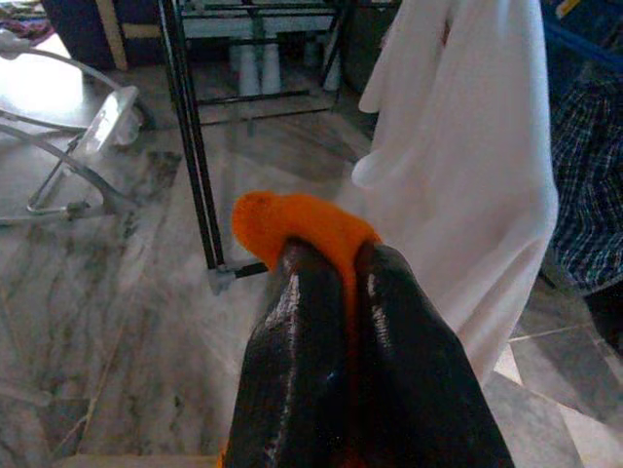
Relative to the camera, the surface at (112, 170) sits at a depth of 108.6cm.
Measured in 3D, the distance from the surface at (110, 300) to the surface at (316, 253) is 87.2cm.
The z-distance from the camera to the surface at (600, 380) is 83.4cm.
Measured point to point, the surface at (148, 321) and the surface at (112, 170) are 50.5cm apart.
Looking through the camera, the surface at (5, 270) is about 84.2cm away.
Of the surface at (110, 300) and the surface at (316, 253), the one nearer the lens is the surface at (316, 253).
